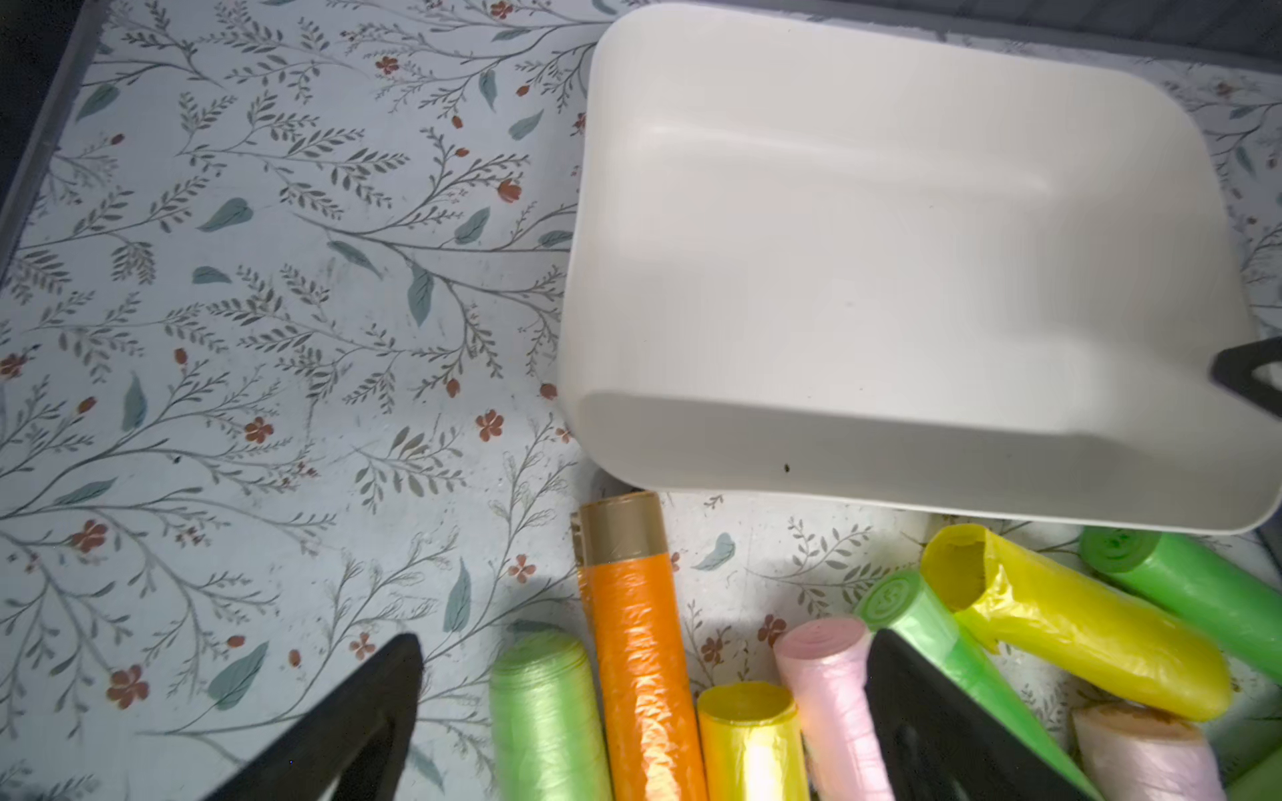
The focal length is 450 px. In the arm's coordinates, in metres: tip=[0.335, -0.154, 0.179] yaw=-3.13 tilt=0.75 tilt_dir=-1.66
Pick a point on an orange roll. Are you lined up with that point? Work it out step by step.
Orange roll: pixel (639, 625)
Spot straight below the gripper: (615, 588)
Gap right in the image ≈ 0.012 m
Gap up in the image ≈ -0.015 m
Image right, in the arm's axes = (cos(yaw), sin(yaw)) = (cos(-3.13), sin(-3.13)) = (-1.000, -0.012)
Image up, in the arm's axes = (-sin(yaw), cos(yaw)) = (0.012, -1.000)
Move = gap right × image right + gap up × image up = 0.012 × (-1.000, -0.012) + (-0.015) × (0.012, -1.000) = (-0.012, 0.015) m
New position = tip + move = (0.335, -0.154) + (-0.012, 0.015) = (0.323, -0.139) m
Distance to move = √((-0.012)² + 0.015²) = 0.019 m
Lined up (within 0.02 m)? 0.019 < 0.02, so yes
